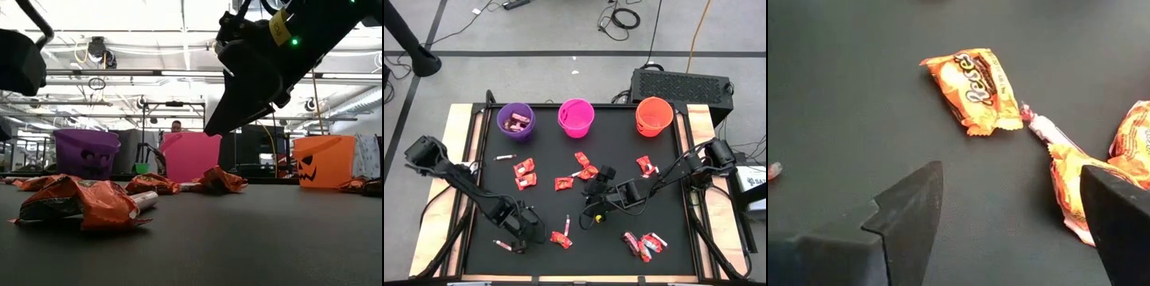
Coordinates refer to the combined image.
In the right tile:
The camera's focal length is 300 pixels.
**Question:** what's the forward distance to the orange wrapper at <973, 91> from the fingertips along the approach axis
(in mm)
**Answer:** 100 mm

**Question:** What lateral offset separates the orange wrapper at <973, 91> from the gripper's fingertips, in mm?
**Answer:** left 19 mm

